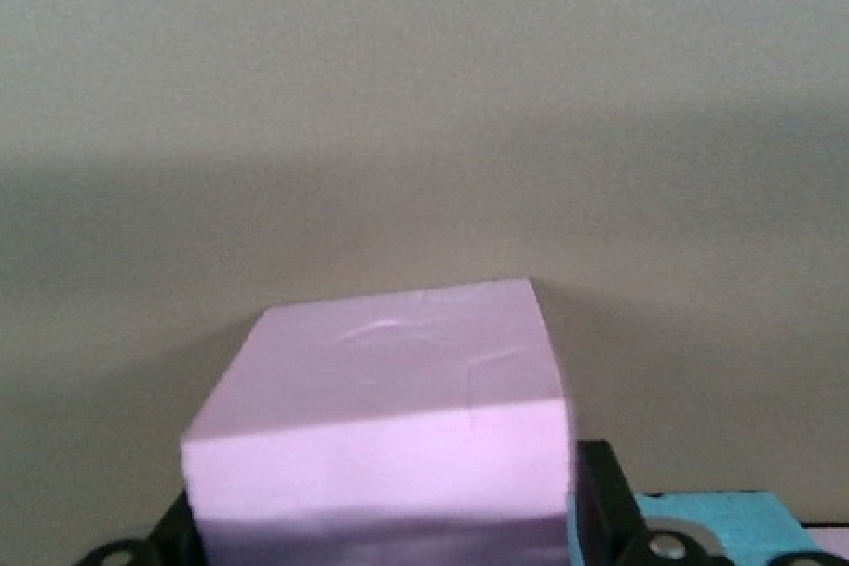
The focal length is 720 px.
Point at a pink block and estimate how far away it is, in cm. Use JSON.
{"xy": [377, 455], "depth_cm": 11.9}
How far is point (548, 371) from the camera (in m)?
0.129
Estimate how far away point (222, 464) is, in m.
0.117
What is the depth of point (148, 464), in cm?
18.2
